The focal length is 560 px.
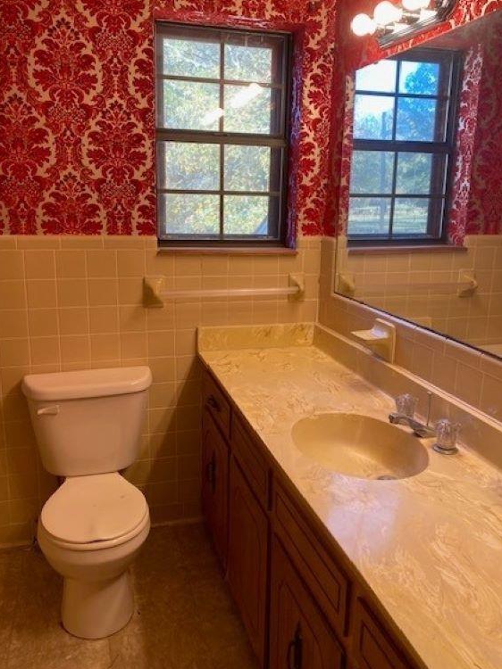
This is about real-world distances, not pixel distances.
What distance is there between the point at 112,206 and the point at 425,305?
129cm

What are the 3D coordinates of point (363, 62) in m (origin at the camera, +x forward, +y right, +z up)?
(2.10, 0.43, 1.04)

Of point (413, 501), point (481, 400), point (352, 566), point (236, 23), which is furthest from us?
point (236, 23)

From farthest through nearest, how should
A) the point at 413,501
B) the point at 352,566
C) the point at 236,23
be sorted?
the point at 236,23 → the point at 413,501 → the point at 352,566

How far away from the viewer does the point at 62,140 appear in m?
2.15

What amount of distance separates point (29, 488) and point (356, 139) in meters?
2.01

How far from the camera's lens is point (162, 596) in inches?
86.1

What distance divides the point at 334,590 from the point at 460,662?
36 centimetres

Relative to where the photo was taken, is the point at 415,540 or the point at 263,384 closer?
the point at 415,540

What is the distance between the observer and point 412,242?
1895mm

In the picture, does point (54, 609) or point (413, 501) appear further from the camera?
point (54, 609)

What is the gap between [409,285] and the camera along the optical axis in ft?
6.22

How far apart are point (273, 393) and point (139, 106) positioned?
125 centimetres

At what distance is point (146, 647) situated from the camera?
1.95 meters

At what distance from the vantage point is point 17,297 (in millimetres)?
2222

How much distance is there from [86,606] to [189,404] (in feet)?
2.96

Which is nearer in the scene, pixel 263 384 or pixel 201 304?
pixel 263 384

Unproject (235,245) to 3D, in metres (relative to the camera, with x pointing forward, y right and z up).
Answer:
(2.54, -0.07, 0.41)

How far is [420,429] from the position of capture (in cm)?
161

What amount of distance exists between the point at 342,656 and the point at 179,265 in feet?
5.35

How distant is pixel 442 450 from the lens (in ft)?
4.94

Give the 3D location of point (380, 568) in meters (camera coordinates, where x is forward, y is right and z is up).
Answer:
(1.02, 0.24, -0.42)

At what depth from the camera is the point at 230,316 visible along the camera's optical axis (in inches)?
98.0
